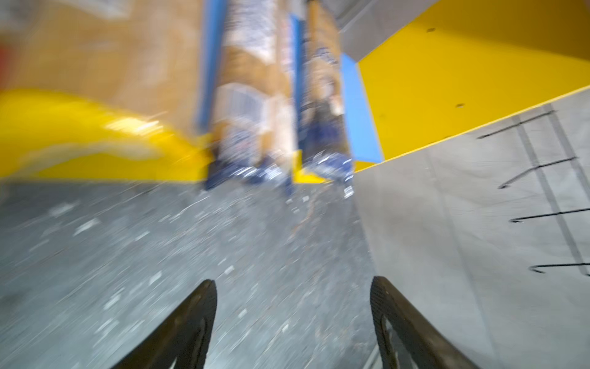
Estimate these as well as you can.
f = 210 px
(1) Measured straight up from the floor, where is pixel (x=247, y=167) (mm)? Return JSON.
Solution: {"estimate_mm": 170}
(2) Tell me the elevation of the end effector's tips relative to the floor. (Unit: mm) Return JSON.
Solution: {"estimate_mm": 207}
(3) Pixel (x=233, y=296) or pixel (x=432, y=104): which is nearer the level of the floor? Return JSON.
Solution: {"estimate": "pixel (x=233, y=296)"}
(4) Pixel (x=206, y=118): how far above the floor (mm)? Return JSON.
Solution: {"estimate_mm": 152}
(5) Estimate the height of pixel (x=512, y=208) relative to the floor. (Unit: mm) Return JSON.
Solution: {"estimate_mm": 279}
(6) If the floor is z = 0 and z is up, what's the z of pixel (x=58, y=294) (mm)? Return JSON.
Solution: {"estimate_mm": 0}
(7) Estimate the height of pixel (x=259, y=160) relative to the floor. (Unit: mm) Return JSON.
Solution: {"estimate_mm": 172}
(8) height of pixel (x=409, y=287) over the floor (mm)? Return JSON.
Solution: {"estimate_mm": 40}
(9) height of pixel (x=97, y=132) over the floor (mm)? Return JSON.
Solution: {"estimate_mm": 169}
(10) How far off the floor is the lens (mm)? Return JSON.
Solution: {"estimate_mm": 287}
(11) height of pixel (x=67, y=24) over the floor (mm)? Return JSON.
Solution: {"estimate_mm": 174}
